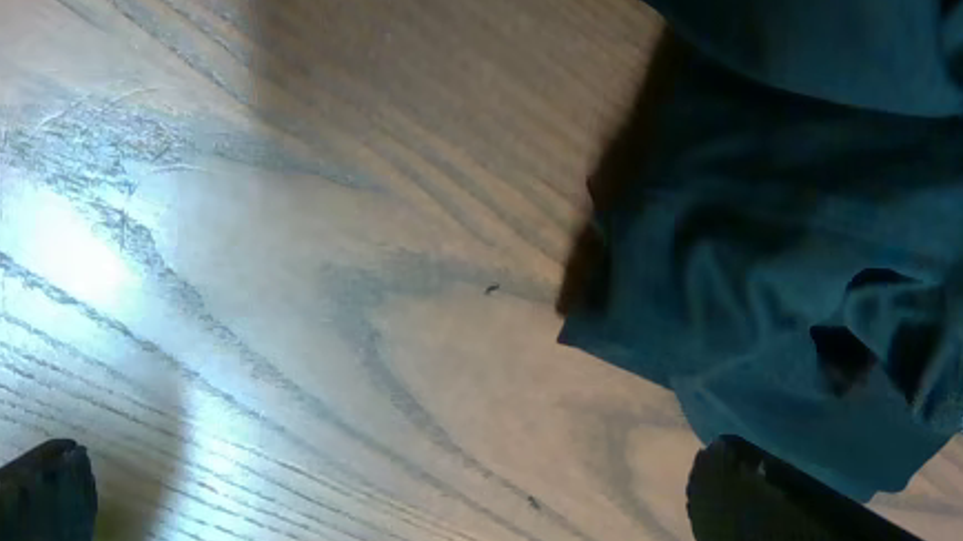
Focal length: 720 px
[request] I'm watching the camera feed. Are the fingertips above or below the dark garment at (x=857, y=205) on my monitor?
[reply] below
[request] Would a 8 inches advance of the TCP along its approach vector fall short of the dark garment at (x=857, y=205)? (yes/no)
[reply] no
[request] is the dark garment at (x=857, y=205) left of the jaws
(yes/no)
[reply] no
